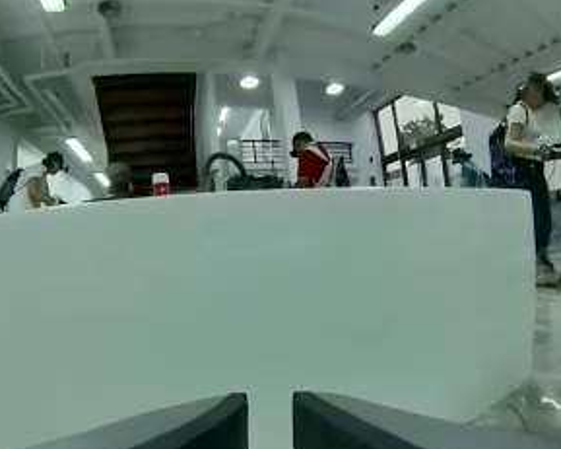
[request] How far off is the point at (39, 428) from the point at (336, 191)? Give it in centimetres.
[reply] ~58.0 centimetres
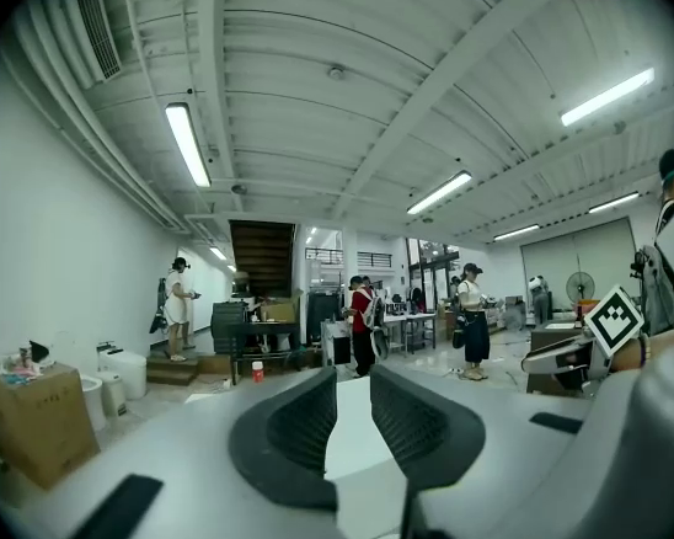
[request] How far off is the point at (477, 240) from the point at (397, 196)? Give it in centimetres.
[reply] ~337.2 centimetres
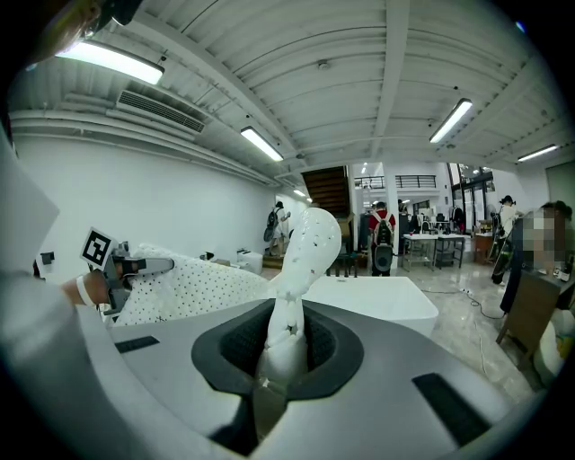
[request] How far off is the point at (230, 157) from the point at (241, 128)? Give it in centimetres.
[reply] ~111.1 centimetres
